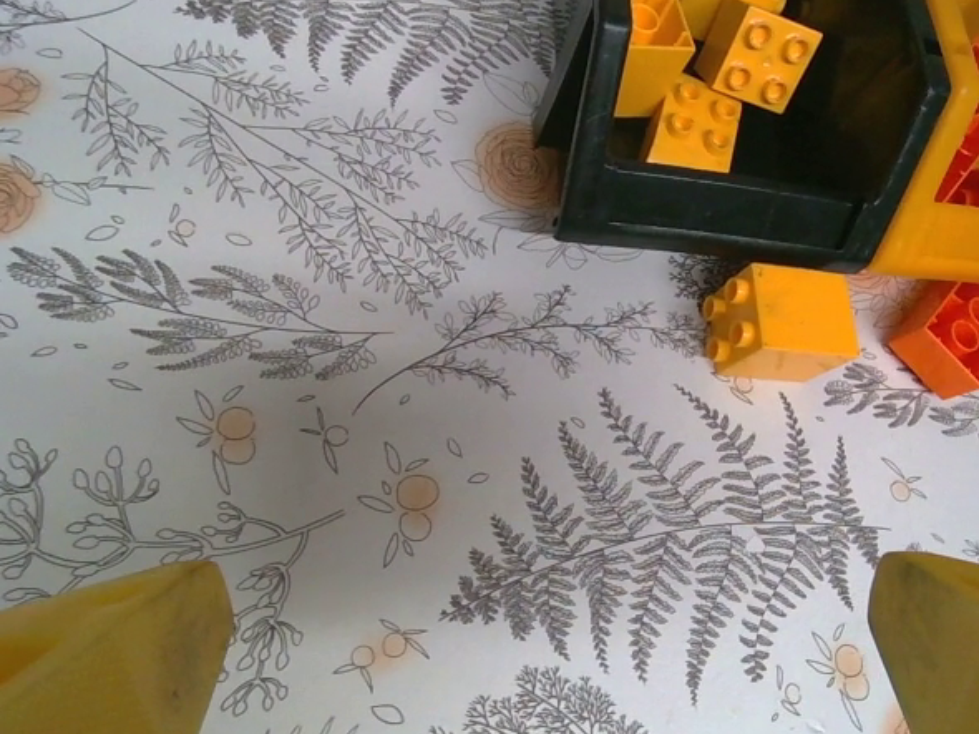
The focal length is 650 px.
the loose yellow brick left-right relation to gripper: Right.
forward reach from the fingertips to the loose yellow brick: 131 millimeters.
